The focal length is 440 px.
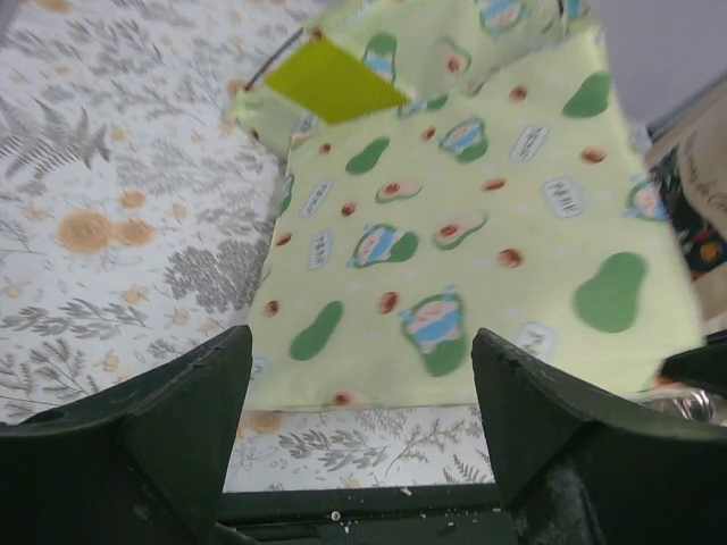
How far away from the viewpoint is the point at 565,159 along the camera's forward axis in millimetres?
320

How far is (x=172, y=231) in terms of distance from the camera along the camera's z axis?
17.57 inches

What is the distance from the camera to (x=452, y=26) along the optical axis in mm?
464

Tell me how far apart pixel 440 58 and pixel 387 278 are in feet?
0.936

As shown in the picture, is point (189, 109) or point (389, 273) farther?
point (189, 109)

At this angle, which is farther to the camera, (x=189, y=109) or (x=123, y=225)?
(x=189, y=109)

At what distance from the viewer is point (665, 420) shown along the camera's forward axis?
0.072 metres

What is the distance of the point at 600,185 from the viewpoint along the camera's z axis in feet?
0.981

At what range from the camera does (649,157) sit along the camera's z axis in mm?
777

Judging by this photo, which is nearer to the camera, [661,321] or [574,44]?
[661,321]

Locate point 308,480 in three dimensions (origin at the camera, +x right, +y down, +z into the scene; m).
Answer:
(-0.052, 0.186, 0.400)

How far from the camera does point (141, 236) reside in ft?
1.418

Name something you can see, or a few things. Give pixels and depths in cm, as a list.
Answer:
- mat (454, 239): 32.6 cm

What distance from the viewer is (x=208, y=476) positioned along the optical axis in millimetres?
107

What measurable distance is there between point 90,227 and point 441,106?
0.351 m

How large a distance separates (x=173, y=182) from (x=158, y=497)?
1.461 ft

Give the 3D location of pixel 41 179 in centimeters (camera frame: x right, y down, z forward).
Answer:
(-30.8, -9.2, 41.7)

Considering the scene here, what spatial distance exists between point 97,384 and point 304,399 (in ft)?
0.622
